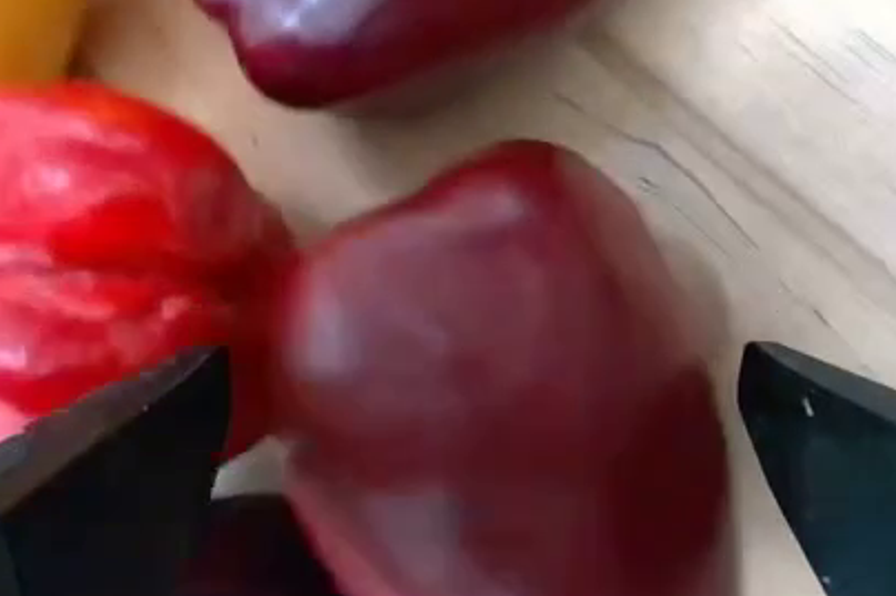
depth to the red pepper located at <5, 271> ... 100 millimetres
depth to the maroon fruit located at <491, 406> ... 88 millimetres
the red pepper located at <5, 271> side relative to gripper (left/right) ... Left
